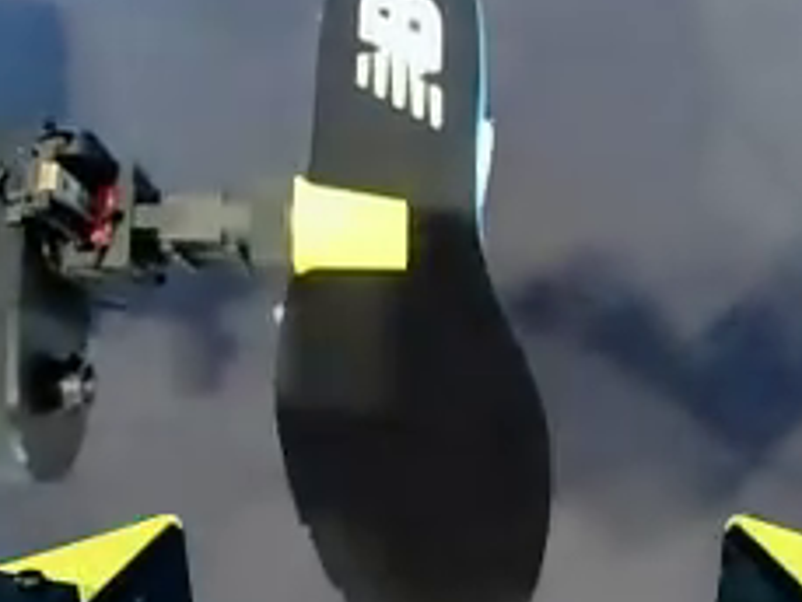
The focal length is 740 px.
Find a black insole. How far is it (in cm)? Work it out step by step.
Location: (411, 425)
Endpoints: (282, 327), (493, 293)
Size in pixels = √((493 − 282)² + (327 − 293)²) = 214 px
True size ≈ 6.9 cm
Depth = focal length × true size ÷ size in pixels = 740 × 6.9 ÷ 214 = 23.9 cm
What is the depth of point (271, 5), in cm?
46.8
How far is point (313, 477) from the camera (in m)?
0.231
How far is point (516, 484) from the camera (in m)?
0.237
